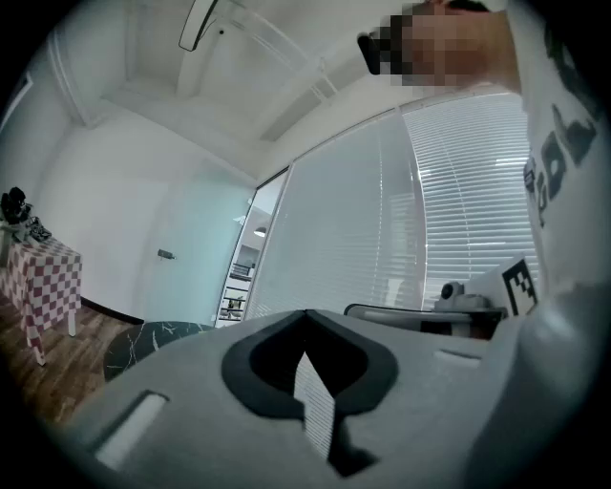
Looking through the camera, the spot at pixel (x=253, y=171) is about 2.1 m away.
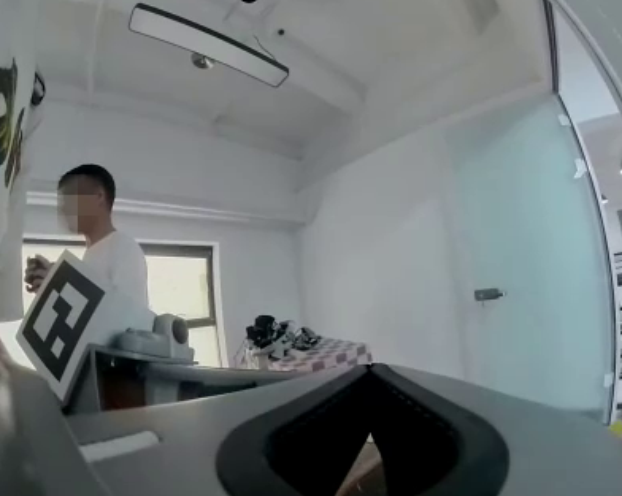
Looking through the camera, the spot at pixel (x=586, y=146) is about 0.8 m away.
